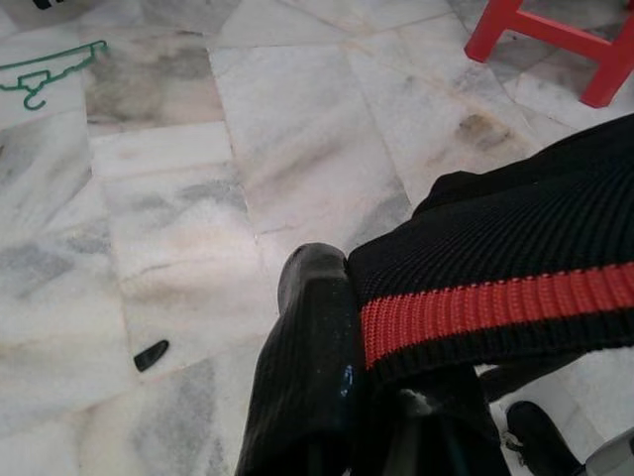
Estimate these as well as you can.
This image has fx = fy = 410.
Which is closer to the camera if you compare the surface at (102, 207) and the surface at (309, 45)?
surface at (102, 207)
More than 40 cm between the camera and the surface at (268, 234)?
Yes
How far does the surface at (75, 28) sit from the surface at (139, 331) (centimeters)? No need to be exact. Number only.
83
